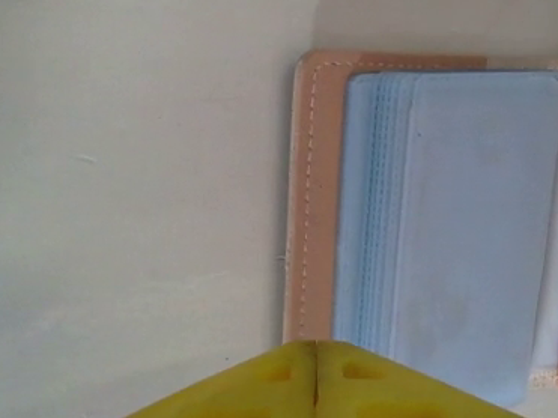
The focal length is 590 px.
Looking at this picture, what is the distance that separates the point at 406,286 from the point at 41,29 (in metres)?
0.096

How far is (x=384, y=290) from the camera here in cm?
13.9

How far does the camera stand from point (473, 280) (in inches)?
5.97

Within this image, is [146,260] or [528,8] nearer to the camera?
[146,260]

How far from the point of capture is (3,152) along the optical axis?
0.340 ft

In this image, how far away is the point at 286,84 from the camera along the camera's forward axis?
0.126m

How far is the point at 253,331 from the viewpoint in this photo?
140 mm

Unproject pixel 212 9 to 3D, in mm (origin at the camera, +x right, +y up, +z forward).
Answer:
(-13, 39, 114)

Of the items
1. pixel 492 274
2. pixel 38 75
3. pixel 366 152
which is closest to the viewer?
pixel 38 75

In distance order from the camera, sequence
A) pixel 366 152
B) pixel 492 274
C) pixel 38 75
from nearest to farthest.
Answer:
pixel 38 75
pixel 366 152
pixel 492 274

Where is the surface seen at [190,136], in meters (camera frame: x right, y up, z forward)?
(-0.018, 0.015, 0.119)

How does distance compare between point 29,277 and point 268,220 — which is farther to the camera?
point 268,220

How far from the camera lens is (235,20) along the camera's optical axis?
0.116 metres

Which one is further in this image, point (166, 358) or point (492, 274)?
point (492, 274)

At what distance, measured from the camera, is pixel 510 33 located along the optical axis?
155mm

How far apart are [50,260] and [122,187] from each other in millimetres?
19

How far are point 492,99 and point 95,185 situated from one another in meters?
0.092

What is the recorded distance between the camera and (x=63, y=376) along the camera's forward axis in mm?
121

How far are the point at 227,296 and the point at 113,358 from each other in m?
0.026

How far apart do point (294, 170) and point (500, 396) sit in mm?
95

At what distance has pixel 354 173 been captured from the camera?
0.427 ft

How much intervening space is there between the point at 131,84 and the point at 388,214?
62 millimetres

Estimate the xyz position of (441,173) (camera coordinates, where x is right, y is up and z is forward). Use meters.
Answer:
(0.038, 0.008, 0.137)
